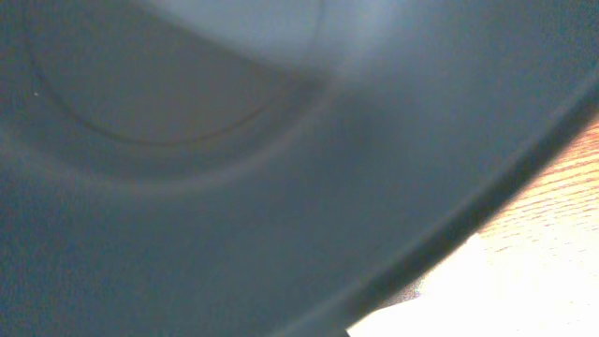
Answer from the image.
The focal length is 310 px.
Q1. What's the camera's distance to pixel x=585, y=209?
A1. 11.5 cm.

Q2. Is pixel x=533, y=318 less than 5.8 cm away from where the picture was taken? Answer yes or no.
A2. No.

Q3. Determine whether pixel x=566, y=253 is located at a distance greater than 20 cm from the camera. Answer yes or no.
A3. No.

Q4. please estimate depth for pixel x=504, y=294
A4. 11.3 cm.

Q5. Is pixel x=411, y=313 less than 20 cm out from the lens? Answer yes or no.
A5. Yes.

